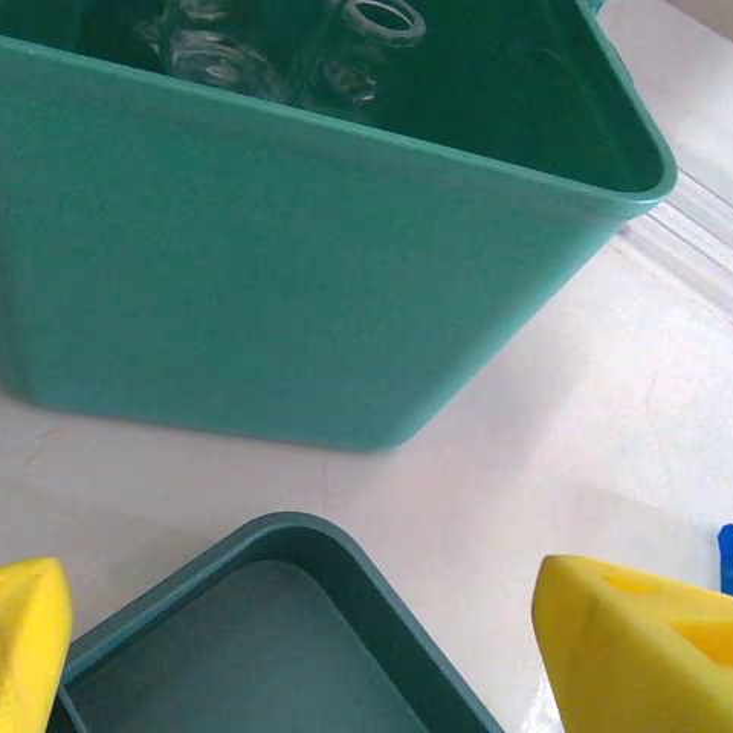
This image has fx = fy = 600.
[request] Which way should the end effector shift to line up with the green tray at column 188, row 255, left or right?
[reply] left
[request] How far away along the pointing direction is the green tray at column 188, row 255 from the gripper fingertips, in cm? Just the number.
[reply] 5.3
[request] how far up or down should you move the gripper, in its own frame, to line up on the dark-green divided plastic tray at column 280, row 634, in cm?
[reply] down by 6.8
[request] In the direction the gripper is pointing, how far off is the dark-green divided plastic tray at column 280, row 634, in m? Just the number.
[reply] 0.049
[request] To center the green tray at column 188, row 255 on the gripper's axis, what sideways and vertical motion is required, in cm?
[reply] left by 2.3; up by 3.9
